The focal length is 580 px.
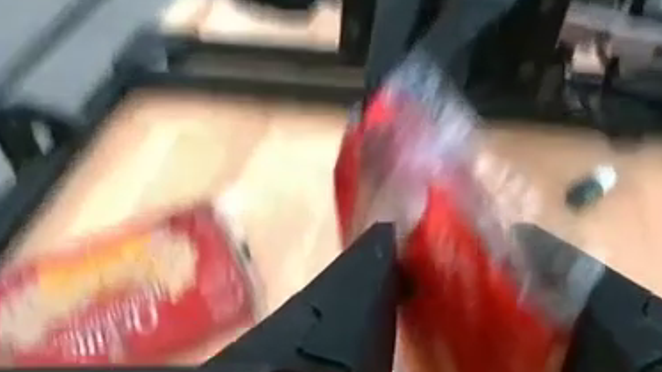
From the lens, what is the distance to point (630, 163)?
1.428 feet

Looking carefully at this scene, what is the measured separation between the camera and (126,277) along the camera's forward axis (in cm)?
36.9

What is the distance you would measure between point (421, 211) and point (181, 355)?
28.5 centimetres

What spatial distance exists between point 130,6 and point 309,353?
8.056 ft

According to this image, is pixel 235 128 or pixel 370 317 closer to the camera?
pixel 370 317

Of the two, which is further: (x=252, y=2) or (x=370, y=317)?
(x=252, y=2)

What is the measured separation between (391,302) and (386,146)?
33mm

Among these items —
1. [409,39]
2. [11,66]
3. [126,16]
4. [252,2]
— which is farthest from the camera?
[126,16]

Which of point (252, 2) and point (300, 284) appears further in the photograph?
point (300, 284)

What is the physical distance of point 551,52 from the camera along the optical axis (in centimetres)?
17.3

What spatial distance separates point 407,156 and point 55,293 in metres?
0.321

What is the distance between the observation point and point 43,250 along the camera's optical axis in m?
0.412

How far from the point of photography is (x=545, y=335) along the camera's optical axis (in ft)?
0.254

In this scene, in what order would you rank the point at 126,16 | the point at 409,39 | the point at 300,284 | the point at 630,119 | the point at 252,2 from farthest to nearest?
the point at 126,16 → the point at 630,119 → the point at 300,284 → the point at 252,2 → the point at 409,39

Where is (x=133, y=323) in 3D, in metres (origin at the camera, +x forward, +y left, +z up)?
(0.347, 0.110, -0.077)

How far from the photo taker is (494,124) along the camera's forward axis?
1.561 ft

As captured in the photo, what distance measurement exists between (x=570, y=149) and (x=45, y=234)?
1.301ft

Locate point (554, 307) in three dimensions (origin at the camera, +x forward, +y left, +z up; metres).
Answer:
(0.078, -0.031, -0.017)

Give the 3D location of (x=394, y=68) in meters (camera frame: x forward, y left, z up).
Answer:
(0.136, -0.016, 0.028)

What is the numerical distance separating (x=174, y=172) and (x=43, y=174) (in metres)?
0.091

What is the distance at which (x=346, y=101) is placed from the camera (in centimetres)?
49.7

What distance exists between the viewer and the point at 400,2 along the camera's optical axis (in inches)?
5.82

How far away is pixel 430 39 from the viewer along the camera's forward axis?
0.460ft
